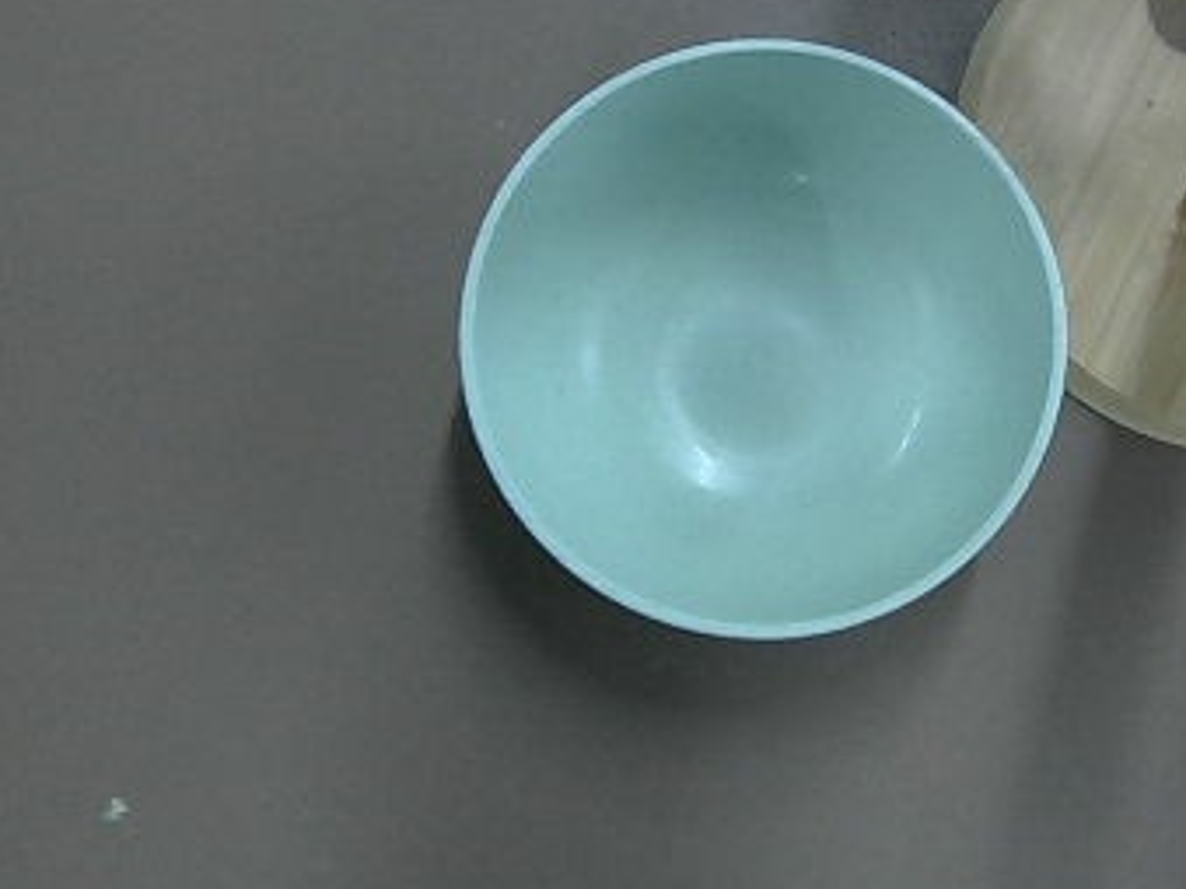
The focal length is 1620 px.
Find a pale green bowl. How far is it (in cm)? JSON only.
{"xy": [767, 327], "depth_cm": 40.8}
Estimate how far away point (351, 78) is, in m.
0.42
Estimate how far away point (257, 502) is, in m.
0.41
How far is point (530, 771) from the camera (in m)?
0.40
